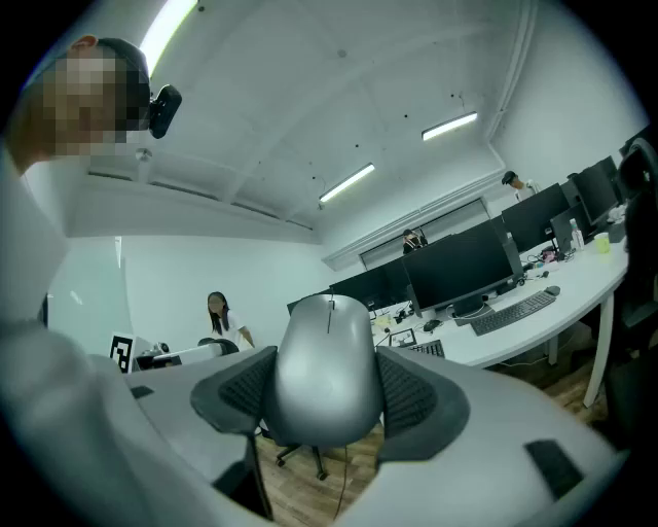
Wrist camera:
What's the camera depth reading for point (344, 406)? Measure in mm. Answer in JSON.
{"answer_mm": 60}

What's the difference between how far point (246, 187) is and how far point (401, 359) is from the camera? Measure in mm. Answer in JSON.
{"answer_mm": 2480}

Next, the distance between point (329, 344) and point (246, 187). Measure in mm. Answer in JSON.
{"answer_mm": 3308}

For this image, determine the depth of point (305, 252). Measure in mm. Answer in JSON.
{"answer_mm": 3669}

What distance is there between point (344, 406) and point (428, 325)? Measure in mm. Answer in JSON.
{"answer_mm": 926}

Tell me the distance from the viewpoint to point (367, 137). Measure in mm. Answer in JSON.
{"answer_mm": 2329}

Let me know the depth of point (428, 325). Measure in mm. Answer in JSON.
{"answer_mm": 758}

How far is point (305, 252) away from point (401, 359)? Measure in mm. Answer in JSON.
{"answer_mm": 3673}

